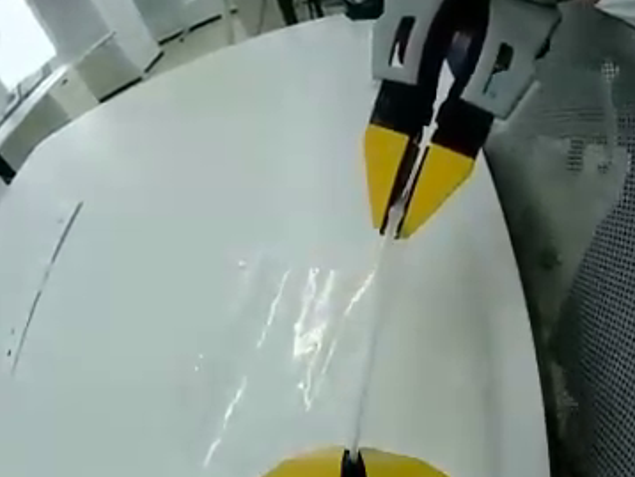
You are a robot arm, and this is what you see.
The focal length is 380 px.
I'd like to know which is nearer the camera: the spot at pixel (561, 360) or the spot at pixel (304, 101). The spot at pixel (561, 360)
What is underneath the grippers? A shiny white tabletop
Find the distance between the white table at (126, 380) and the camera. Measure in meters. About 0.292 m
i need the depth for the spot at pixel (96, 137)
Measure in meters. About 0.723 m
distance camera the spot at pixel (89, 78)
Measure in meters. About 3.324 m
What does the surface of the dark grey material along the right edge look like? It has a fine, mesh-like pattern of small dots.
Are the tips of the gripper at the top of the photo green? No, the gripper tips are yellow and black.
